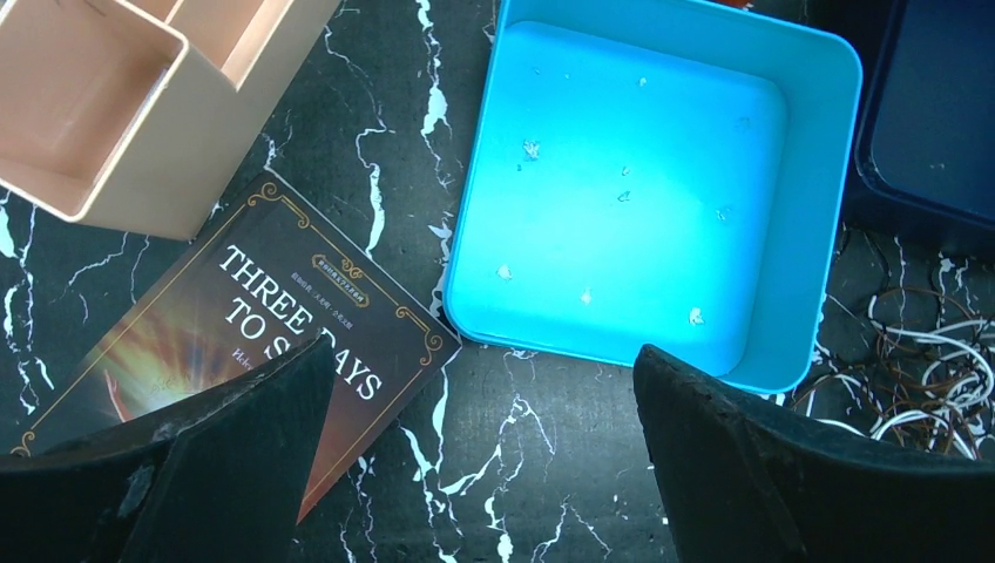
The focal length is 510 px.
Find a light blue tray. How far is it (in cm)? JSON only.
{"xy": [651, 210], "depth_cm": 29.8}
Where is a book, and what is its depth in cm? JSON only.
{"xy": [275, 284], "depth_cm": 27.2}
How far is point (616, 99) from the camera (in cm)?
29.6
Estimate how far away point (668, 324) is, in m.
0.298
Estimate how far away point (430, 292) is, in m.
0.288
